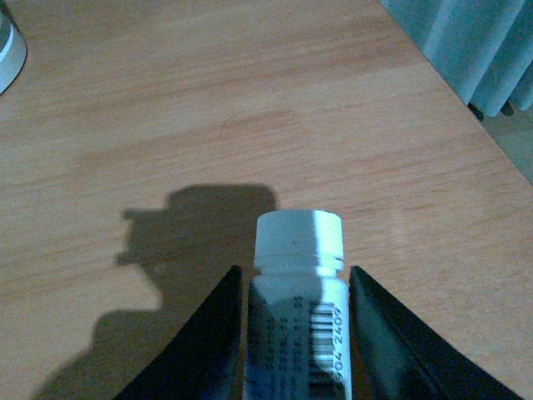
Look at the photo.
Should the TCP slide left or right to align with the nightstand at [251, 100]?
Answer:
Left
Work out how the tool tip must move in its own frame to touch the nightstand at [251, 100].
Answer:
16 mm to the left; 30 mm up; 101 mm forward
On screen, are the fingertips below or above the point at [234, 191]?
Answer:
Below
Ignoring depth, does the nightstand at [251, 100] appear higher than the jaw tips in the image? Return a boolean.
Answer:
True
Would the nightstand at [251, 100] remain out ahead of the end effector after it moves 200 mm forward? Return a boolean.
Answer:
False
